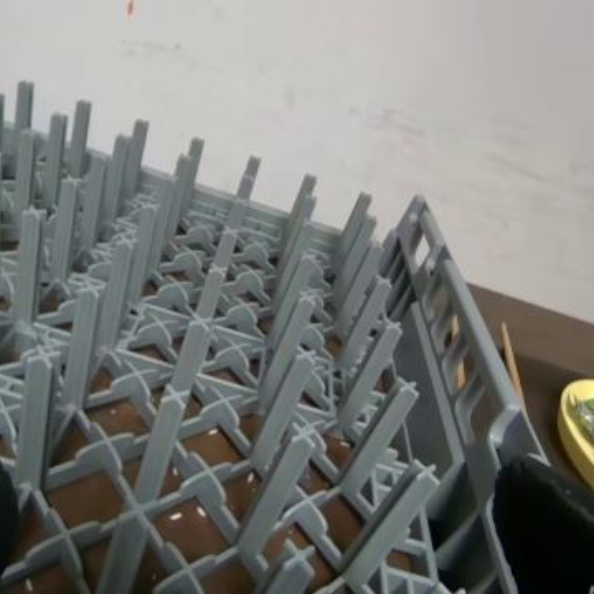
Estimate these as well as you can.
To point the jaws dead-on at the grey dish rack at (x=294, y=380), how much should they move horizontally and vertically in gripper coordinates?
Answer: 2.3cm right / 7.9cm down
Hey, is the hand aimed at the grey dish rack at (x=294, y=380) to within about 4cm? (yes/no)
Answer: no
